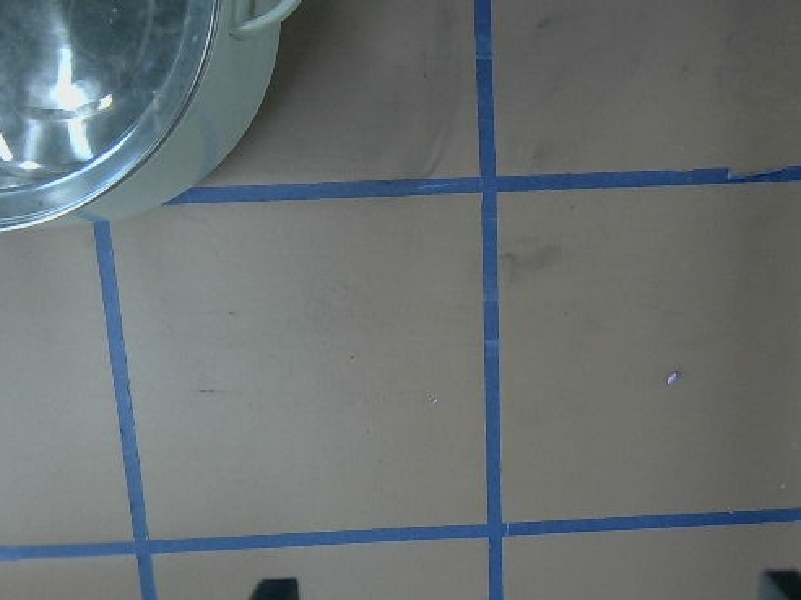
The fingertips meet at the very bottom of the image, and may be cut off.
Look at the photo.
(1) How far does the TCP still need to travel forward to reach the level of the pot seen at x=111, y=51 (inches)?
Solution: About 8.5 in.
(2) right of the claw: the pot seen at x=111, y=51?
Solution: No
